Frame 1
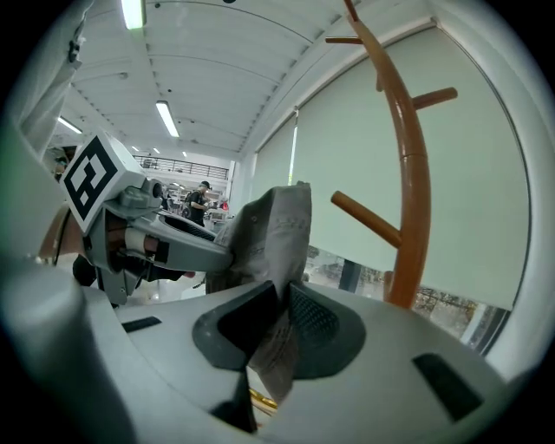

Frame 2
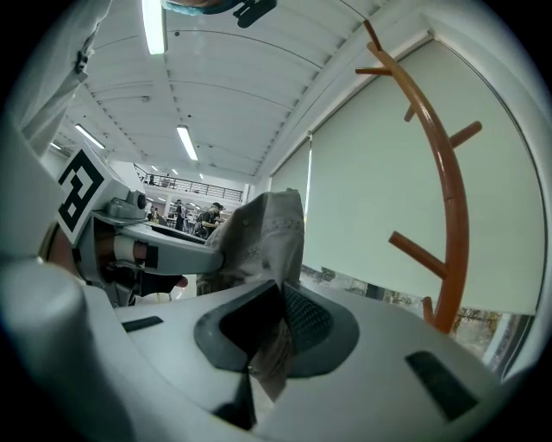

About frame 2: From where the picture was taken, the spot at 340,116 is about 1.09m away.
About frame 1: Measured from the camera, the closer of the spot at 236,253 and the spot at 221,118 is the spot at 236,253.
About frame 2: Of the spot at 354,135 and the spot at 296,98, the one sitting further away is the spot at 296,98.
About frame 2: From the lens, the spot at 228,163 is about 3.34m away.
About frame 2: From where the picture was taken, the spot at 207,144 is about 2.49m away.
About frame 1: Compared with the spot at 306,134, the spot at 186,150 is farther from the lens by 1.60m.
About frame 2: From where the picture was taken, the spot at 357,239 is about 0.81m away.
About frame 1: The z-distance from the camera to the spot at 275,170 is 1.89m.
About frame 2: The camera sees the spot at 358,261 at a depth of 0.77m.
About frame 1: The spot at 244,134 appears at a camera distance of 2.69m.
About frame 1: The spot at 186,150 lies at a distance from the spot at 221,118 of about 1.51m.
